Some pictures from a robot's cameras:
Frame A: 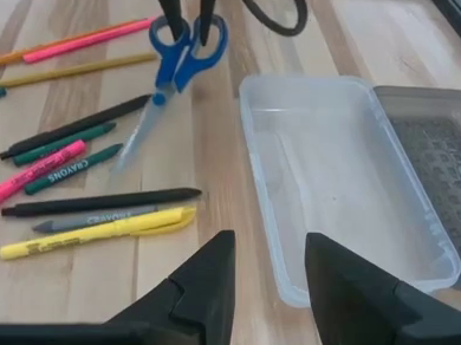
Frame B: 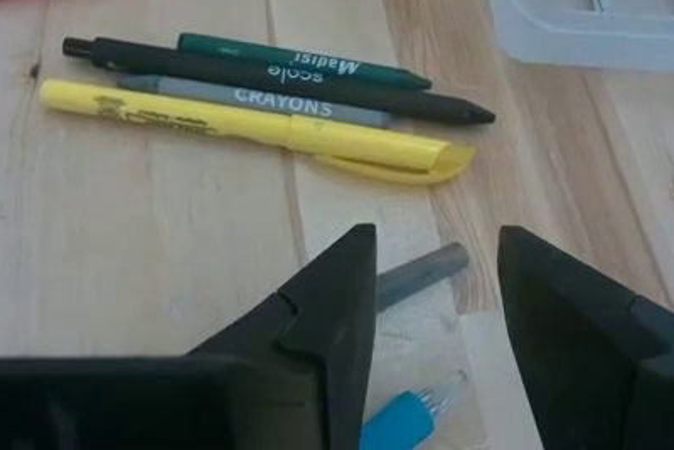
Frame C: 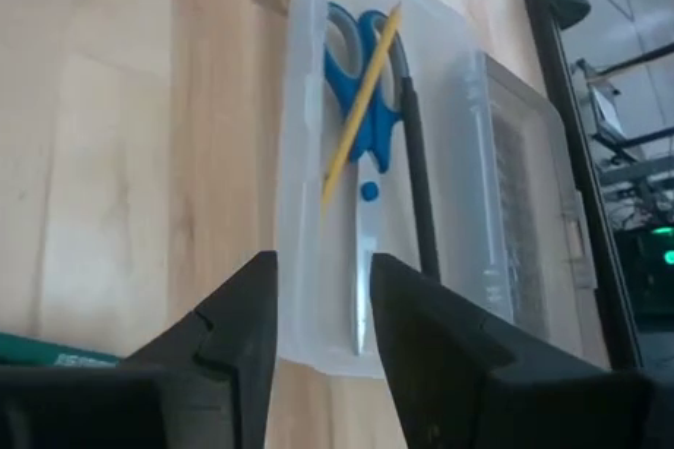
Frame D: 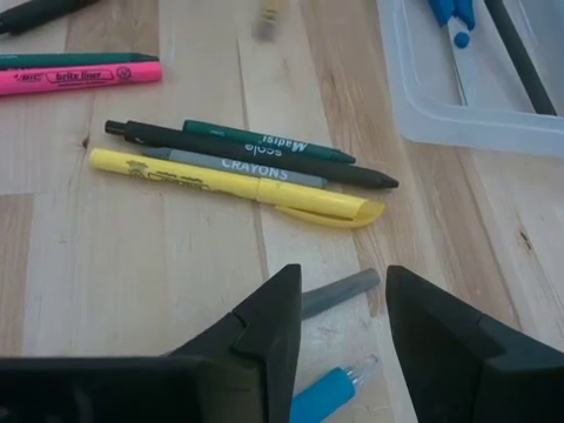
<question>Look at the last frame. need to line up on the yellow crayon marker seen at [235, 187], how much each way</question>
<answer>0.045m left and 0.005m up.</answer>
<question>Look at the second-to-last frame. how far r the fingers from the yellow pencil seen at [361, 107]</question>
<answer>0.152m.</answer>
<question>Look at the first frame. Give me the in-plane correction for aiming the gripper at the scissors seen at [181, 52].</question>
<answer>0.059m left and 0.042m up.</answer>
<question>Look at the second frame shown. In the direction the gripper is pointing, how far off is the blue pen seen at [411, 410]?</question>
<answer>0.019m.</answer>
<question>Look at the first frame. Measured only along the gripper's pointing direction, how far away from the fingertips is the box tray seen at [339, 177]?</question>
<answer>0.228m.</answer>
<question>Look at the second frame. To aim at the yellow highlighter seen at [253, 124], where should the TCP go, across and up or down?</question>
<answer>0.054m left and 0.003m up.</answer>
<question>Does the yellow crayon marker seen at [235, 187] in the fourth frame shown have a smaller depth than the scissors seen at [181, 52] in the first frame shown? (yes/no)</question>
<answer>Yes.</answer>
